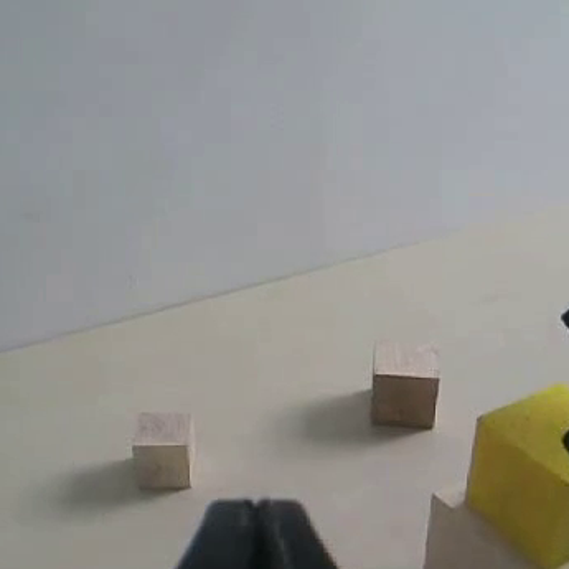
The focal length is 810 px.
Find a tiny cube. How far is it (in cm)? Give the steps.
Position in the image: (164, 446)
Endpoints: (163, 413), (163, 489)
Apparent size = 489 - 413 = 76 px
Real size ~ 5.4 cm
Depth = focal length * real size / apparent size = 810 * 5.4 / 76 = 57.6 cm
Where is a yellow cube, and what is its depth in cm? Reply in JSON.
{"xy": [551, 508], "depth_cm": 39.2}
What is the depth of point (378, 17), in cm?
75.2
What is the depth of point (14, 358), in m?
0.737
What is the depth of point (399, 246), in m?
0.902
